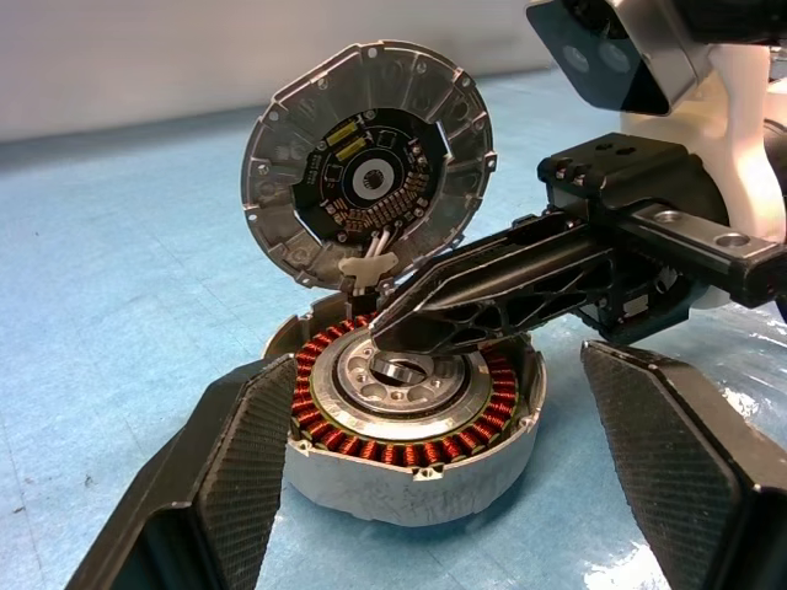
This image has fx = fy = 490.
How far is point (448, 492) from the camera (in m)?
0.125
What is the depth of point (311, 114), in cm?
13.9
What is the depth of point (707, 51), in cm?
11.7
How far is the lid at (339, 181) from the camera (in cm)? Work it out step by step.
Actual size: about 8.6 cm
Endpoints: (252, 232), (482, 99)
Apparent size = sqrt((482 - 252)^2 + (232 - 99)^2) = 266 px
Depth = focal length * actual size / apparent size = 490 * 8.6 / 266 = 15.8 cm
